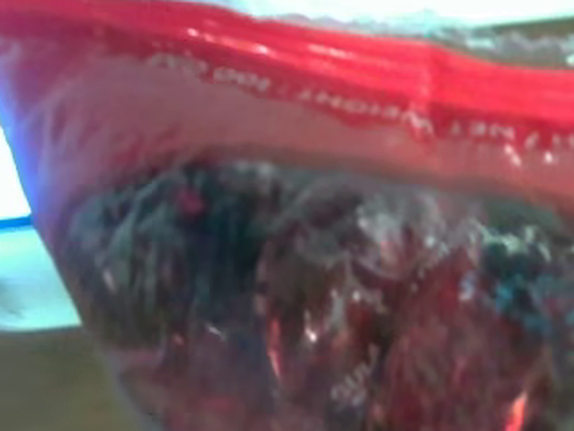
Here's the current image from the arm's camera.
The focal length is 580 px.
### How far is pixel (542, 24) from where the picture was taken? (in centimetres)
33.3 centimetres

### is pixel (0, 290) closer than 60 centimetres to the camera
yes

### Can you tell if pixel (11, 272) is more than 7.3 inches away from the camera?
yes

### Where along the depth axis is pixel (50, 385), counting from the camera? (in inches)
10.9 inches

